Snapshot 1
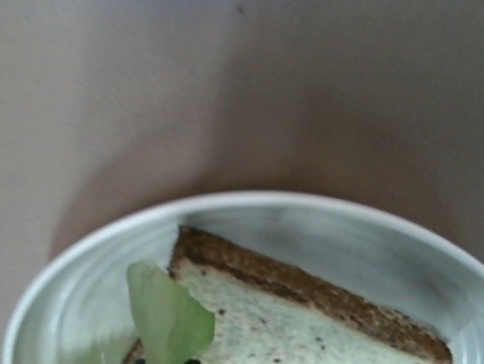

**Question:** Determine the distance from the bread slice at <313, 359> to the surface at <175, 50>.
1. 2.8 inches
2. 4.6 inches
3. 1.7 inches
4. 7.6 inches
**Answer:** 2

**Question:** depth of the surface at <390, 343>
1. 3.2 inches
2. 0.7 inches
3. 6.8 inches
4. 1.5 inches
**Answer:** 3

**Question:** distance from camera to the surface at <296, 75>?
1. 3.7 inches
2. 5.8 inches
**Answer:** 2

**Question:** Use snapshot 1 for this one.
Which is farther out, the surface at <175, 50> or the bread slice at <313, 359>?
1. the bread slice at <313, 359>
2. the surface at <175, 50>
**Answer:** 1

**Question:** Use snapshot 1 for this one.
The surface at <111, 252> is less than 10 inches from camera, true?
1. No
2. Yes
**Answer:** 2

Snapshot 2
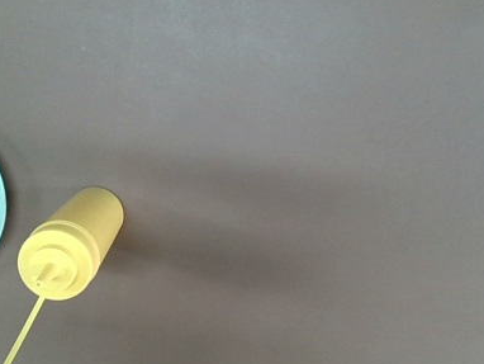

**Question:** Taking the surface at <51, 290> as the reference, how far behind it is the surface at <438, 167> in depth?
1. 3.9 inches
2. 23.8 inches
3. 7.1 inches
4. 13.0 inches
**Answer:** 3

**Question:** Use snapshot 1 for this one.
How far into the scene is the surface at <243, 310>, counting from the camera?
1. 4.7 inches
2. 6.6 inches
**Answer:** 2

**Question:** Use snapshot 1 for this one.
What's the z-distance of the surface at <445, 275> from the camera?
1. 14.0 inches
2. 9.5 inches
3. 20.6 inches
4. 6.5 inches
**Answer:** 4

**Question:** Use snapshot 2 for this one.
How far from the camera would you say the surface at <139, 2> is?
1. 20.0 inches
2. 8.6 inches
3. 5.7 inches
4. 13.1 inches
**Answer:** 1

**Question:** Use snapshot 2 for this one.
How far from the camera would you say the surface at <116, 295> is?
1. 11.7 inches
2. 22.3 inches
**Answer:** 2

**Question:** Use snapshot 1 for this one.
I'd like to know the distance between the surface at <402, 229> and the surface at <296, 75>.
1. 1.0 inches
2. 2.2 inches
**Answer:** 2

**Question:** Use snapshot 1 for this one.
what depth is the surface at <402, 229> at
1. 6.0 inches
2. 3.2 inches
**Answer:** 1

